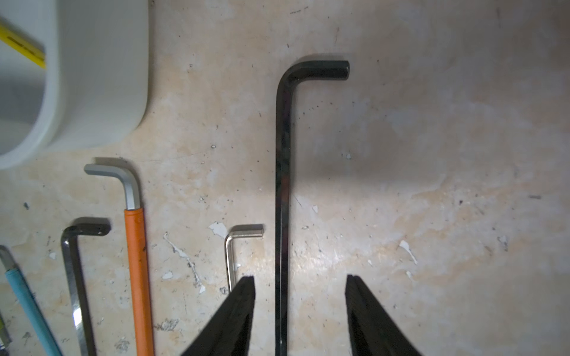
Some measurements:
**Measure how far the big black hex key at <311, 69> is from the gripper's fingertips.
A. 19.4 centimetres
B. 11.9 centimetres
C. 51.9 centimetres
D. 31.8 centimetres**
B

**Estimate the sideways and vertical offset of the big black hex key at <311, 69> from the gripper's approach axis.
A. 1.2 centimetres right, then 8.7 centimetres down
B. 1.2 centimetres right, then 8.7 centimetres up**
B

